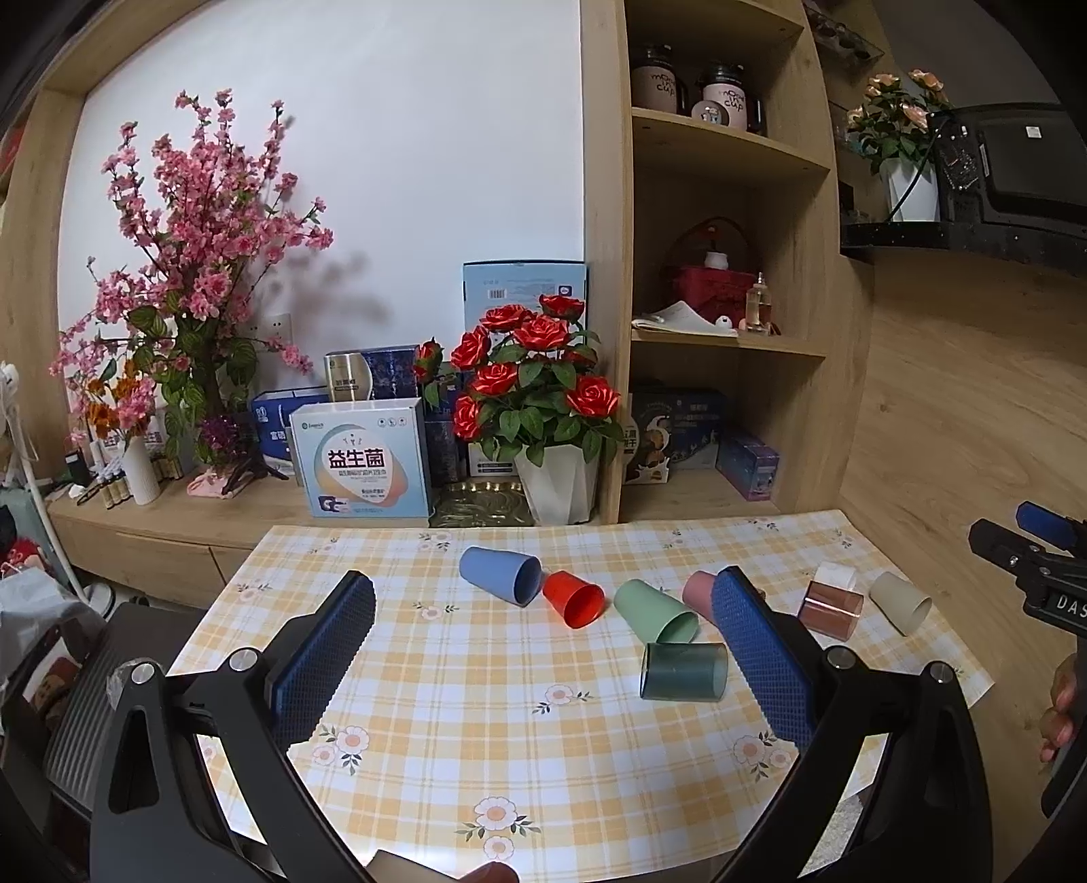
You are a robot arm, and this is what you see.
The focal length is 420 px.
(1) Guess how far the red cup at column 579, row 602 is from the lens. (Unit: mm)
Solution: 546 mm
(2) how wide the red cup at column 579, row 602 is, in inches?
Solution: 2.3 in
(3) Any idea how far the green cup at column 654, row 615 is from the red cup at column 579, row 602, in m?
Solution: 0.118 m
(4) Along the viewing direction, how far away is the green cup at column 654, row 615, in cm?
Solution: 46.4 cm
